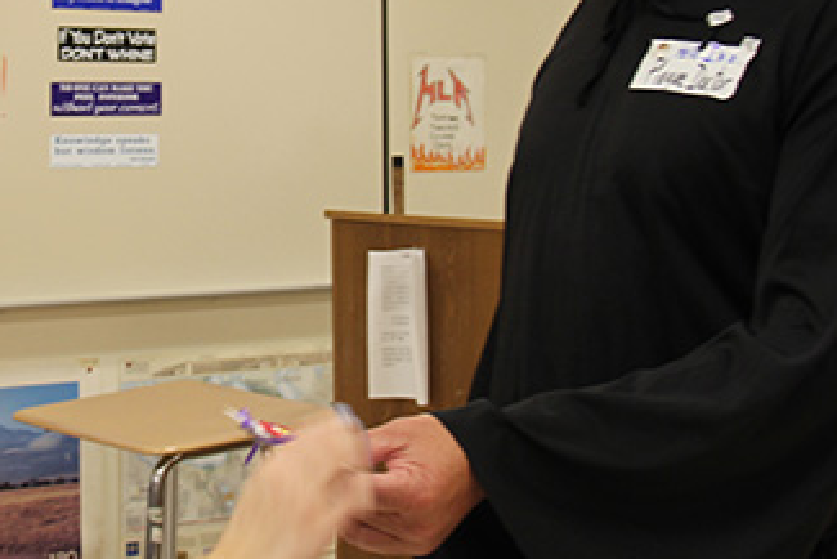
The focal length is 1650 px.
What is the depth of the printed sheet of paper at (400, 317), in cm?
303.1
